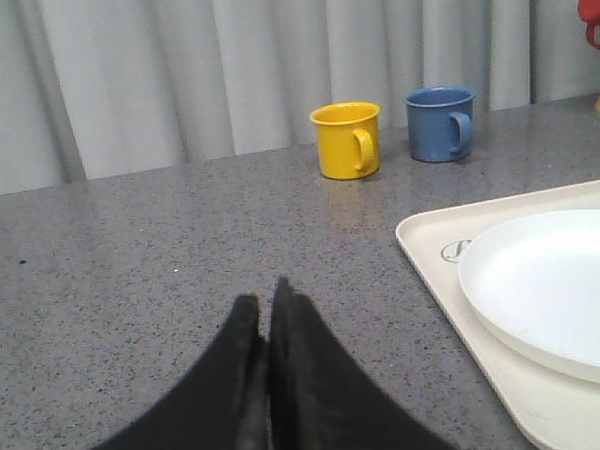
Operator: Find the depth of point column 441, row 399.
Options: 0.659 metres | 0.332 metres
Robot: 0.332 metres
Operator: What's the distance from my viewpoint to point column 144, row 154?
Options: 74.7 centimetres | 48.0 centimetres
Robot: 74.7 centimetres
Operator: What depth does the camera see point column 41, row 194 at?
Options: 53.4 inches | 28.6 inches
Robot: 28.6 inches
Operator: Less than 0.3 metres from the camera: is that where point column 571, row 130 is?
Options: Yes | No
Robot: No
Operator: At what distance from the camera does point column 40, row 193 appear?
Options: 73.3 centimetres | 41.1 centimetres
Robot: 73.3 centimetres
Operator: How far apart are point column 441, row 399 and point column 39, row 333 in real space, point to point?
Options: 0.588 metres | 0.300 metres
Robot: 0.300 metres
